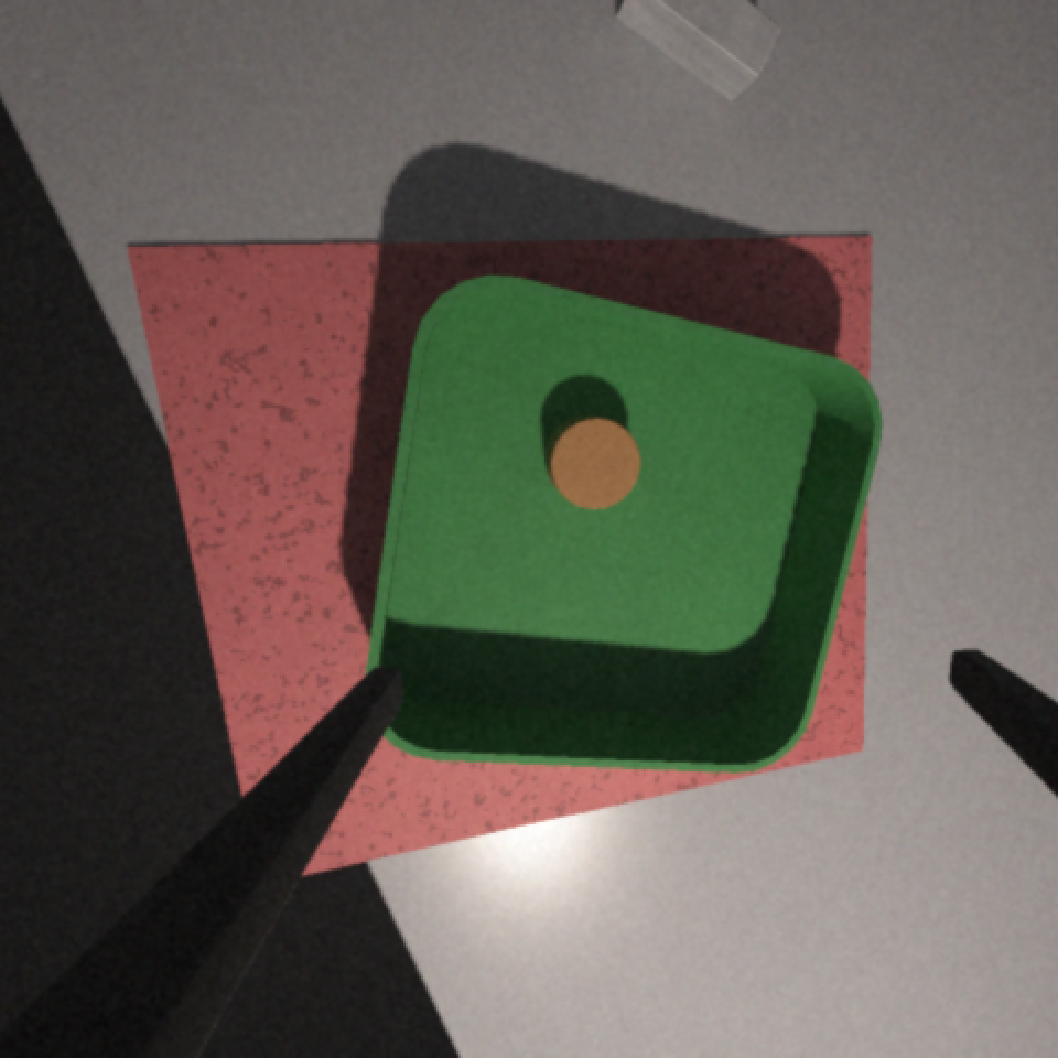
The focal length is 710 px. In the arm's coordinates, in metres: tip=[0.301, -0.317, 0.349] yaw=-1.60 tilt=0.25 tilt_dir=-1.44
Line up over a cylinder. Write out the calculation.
Cylinder: at (591, 461)
Going straight down, the gripper lands at: (511, 471)
Error right in the picture ≈ 0.039 m
Error up in the picture ≈ 0.006 m
Picture right, in the arm's axes = (cos(yaw), sin(yaw)) = (cos(-1.60), sin(-1.60)) = (-0.029, -1.000)
Picture up, in the arm's axes = (-sin(yaw), cos(yaw)) = (1.000, -0.029)
Move = error right × picture right + error up × picture up = 0.039 × (-0.029, -1.000) + 0.006 × (1.000, -0.029) = (0.005, -0.039) m
New position = tip + move = (0.301, -0.317) + (0.005, -0.039) = (0.306, -0.356) m
Length of the move = √(0.005² + (-0.039)²) = 0.039 m
Already lined up (within 0.02 m)? 0.039 ≥ 0.02, so no
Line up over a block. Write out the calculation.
Block: at (706, 38)
Going straight down, the gripper lands at: (511, 471)
Error right in the picture ≈ 0.100 m
Error up in the picture ≈ 0.208 m
Picture right, in the arm's axes = (cos(yaw), sin(yaw)) = (cos(-1.60), sin(-1.60)) = (-0.029, -1.000)
Picture up, in the arm's axes = (-sin(yaw), cos(yaw)) = (1.000, -0.029)
Move = error right × picture right + error up × picture up = 0.100 × (-0.029, -1.000) + 0.208 × (1.000, -0.029) = (0.205, -0.106) m
New position = tip + move = (0.301, -0.317) + (0.205, -0.106) = (0.506, -0.423) m
Length of the move = √(0.205² + (-0.106)²) = 0.231 m
Already lined up (within 0.02 m)? 0.231 ≥ 0.02, so no
